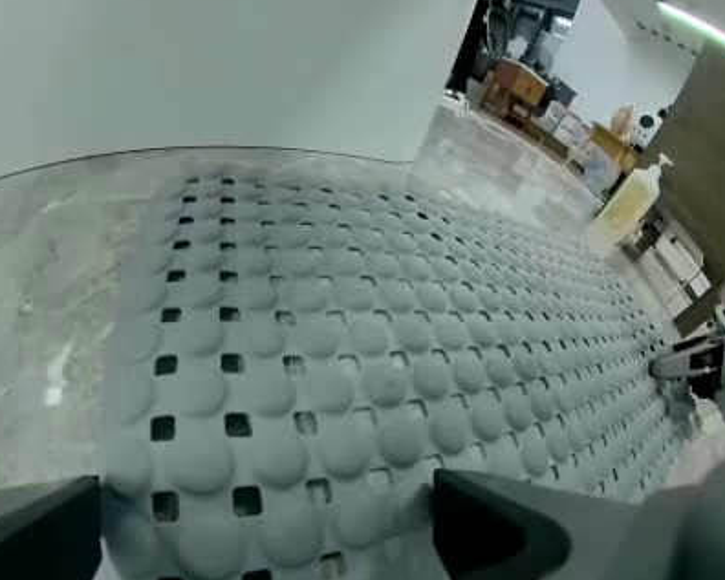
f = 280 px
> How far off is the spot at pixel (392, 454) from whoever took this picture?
Around 9.9 centimetres
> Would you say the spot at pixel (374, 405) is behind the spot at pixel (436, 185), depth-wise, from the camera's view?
No
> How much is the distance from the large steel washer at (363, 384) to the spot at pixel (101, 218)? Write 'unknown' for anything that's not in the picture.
unknown
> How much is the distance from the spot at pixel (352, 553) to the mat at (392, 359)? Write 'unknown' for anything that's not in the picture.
Around 9.1 centimetres
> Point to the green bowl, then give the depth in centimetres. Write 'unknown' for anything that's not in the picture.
unknown
